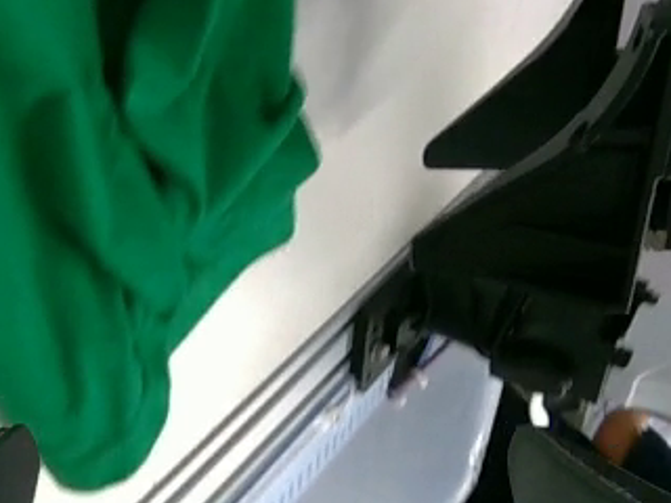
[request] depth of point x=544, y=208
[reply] ~29.5 cm.
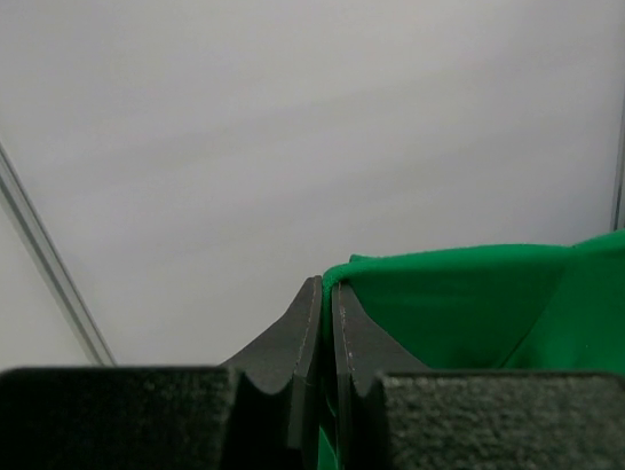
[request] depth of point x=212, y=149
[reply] ~76.2 cm.
